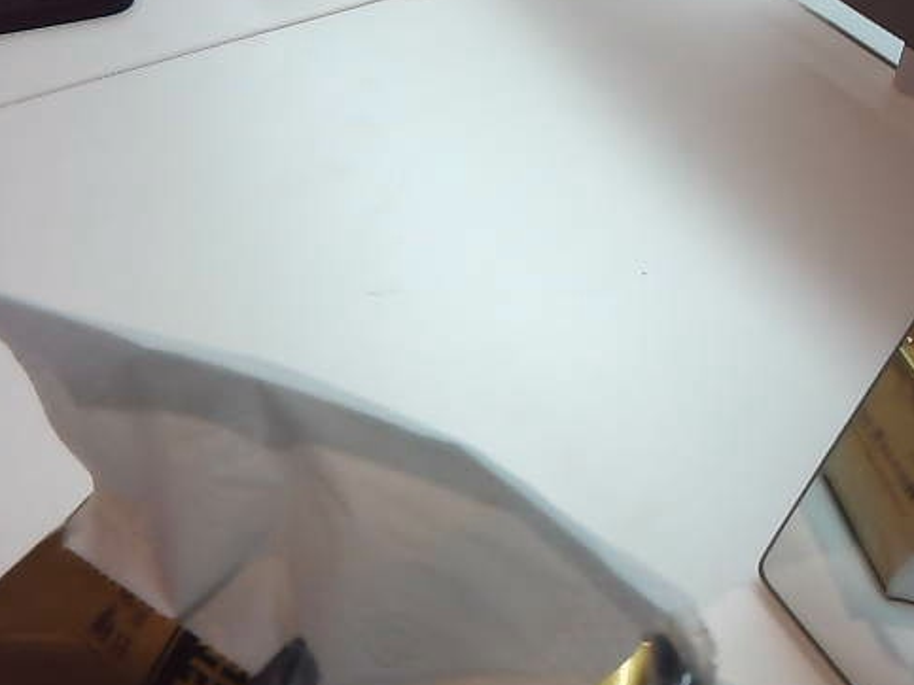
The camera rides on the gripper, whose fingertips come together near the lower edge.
Where do I need to move, side to side and up and down, to be pointing at the box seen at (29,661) (mm)? Leave out the unit. Use signs: + is right and down. (-95, 61)
